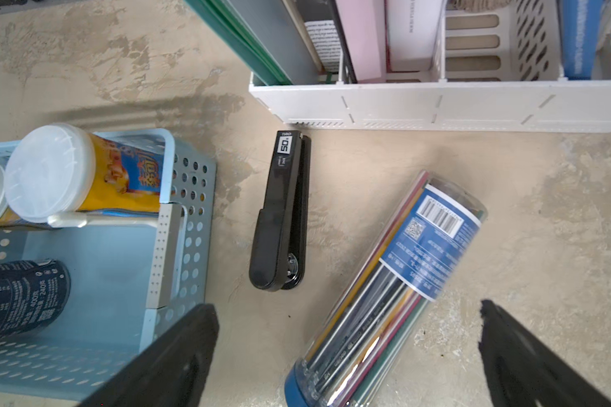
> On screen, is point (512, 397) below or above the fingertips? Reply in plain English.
In the image, point (512, 397) is below the fingertips.
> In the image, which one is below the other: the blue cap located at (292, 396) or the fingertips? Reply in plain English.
In the image, the blue cap located at (292, 396) is below the fingertips.
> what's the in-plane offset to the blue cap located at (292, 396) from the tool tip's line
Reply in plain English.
Needs 1.7 in left and 6.3 in down to point at the blue cap located at (292, 396).
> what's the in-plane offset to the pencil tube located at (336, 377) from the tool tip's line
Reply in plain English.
Needs 0.4 in left and 5.8 in down to point at the pencil tube located at (336, 377).
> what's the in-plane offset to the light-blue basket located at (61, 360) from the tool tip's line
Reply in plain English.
Needs 11.2 in left and 7.7 in down to point at the light-blue basket located at (61, 360).
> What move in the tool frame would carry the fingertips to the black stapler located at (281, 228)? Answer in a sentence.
Using the gripper's own axes, the move from the fingertips to the black stapler located at (281, 228) is 2.4 in left, 2.8 in down and 5.4 in forward.
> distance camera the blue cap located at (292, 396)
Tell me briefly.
8.5 in or so.
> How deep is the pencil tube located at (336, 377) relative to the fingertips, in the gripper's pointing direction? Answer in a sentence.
The pencil tube located at (336, 377) is 2.4 in ahead.
